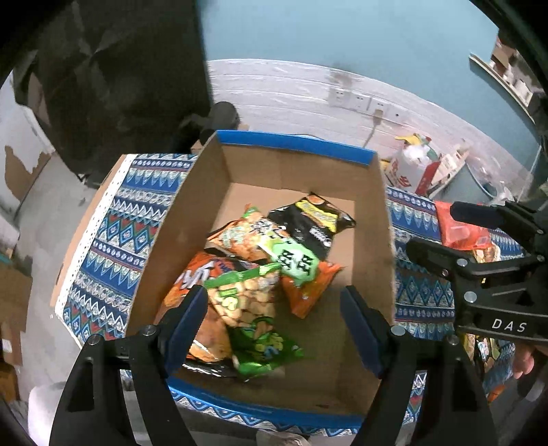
1. The blue patterned tablecloth located at [119, 220] and the orange chip bag located at [191, 274]: distance? A rough figure will do.
245 millimeters
2. The yellow label located at [321, 215] and the cardboard box located at [383, 220]: distance? A rough figure will do.
87 millimeters
3. The point at [197, 216] and the green-and-orange packet located at [274, 247]: distance? A rough figure will do.
109 millimeters
4. The point at [355, 211] and the point at [285, 109]: distance? A rough figure will do.
677 millimeters
5. The point at [373, 196] and the point at [370, 166]: distance? A rough figure will do.
48 millimeters
6. The point at [172, 366] and the point at [228, 169]: distance? A rough figure will do.
308 millimeters
7. The blue patterned tablecloth located at [119, 220] further away than the green-and-orange packet located at [274, 247]?
yes
